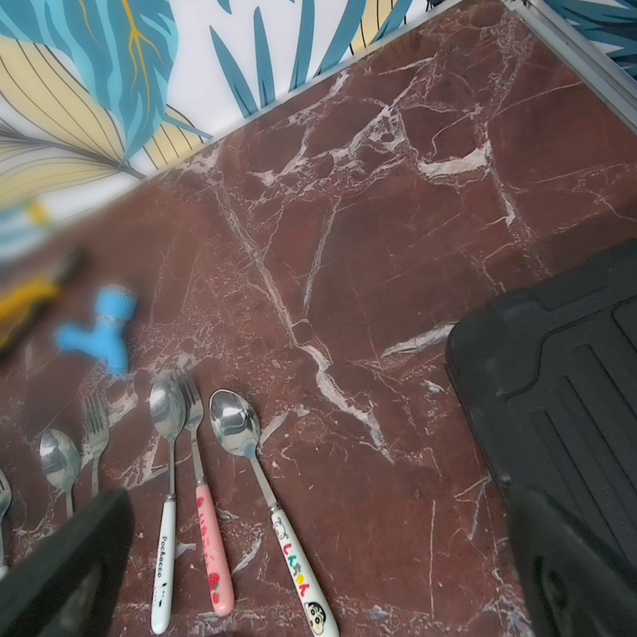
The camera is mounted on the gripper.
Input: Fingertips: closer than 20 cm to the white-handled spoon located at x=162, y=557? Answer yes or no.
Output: no
